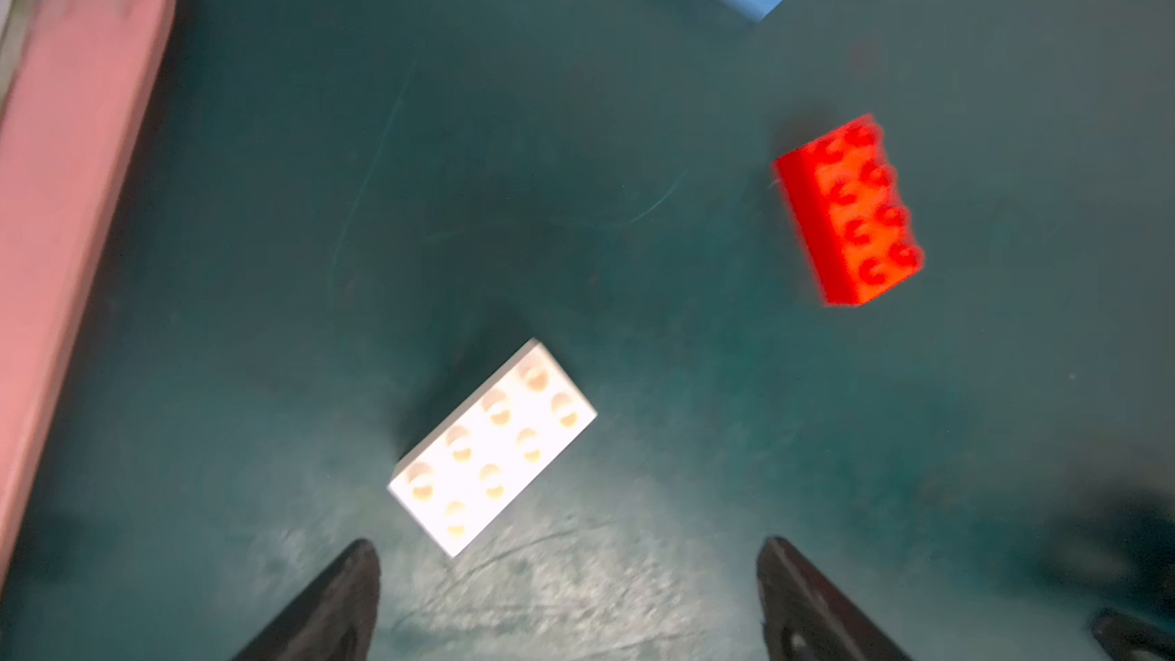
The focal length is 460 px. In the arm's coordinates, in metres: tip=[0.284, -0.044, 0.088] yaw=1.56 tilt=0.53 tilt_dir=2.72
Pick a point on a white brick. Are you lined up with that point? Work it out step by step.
White brick: pixel (494, 445)
Going straight down, the gripper lands at: (528, 483)
Offset right in the image ≈ -0.011 m
Offset up in the image ≈ 0.013 m
Image right, in the arm's axes = (cos(yaw), sin(yaw)) = (cos(1.56), sin(1.56)) = (0.011, 1.000)
Image up, in the arm's axes = (-sin(yaw), cos(yaw)) = (-1.000, 0.011)
Move = offset right * image right + offset up * image up = -0.011 * (0.011, 1.000) + 0.013 * (-1.000, 0.011) = (-0.013, -0.011) m
Goal = tip + move = (0.284, -0.044) + (-0.013, -0.011) = (0.271, -0.055) m
Distance to move = sqrt((-0.013)^2 + (-0.011)^2) = 0.017 m
Lined up (within 0.02 m)? 0.017 < 0.02, so yes
